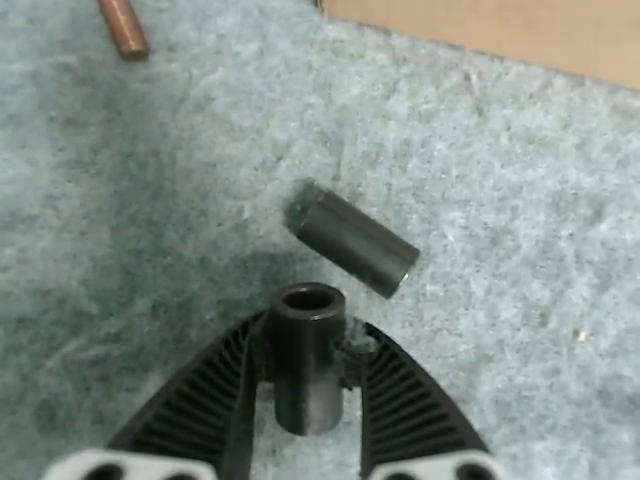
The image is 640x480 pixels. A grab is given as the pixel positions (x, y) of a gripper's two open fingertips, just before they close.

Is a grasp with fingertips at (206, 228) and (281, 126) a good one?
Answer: No

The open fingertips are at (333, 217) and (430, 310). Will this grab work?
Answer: No

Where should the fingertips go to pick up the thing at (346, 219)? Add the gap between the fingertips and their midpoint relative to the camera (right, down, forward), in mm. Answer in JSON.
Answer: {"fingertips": [[318, 303], [390, 195]], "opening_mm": 41, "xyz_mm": [8, 2, 136]}

